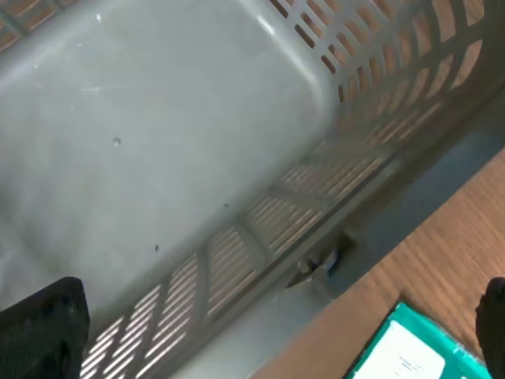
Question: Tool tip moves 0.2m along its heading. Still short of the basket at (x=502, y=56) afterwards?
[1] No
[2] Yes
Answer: [1]

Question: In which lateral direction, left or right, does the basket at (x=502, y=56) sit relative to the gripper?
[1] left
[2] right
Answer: [2]

